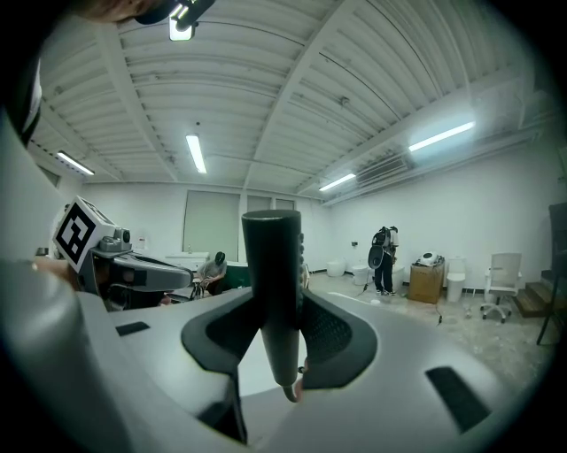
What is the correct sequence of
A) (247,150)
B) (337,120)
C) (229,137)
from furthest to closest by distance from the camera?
(247,150)
(229,137)
(337,120)

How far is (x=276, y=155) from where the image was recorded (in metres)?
2.612

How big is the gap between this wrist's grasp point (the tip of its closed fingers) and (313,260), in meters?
4.685

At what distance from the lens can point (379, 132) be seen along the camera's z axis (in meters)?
1.715

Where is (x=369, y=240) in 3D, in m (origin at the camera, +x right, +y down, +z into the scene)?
(2.441, 0.507, 3.442)

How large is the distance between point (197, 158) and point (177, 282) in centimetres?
258.0

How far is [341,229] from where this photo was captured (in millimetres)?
4474

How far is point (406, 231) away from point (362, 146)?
2.200 m

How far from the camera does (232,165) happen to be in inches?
115.17

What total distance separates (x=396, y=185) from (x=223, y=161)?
4.217 metres

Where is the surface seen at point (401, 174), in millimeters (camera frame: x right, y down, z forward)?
(2526, -1035, 2246)

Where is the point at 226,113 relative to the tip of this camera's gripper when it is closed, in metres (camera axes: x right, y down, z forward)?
(-0.822, -1.604, 1.390)

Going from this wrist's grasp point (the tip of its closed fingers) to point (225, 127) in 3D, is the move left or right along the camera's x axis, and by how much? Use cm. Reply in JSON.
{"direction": "left", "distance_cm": 93.6}

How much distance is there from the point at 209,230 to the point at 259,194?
1854mm

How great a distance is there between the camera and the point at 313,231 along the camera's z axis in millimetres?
4658

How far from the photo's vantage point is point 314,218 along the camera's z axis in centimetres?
474.9

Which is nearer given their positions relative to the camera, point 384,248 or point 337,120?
point 337,120

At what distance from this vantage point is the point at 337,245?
15.005 feet

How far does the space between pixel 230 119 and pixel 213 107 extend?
31.4cm

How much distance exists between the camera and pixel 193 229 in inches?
130.13

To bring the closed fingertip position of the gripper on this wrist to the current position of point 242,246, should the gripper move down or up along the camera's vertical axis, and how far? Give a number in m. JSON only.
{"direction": "down", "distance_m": 0.644}

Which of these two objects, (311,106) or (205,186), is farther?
(205,186)

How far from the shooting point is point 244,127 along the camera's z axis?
71.40 inches

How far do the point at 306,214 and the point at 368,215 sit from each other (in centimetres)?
202.0

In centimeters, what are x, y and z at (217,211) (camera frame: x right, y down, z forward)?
(-195.4, -33.7, 363.8)

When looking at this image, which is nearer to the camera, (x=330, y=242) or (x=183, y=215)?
(x=183, y=215)

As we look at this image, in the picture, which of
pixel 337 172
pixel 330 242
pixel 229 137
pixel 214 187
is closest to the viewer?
pixel 229 137
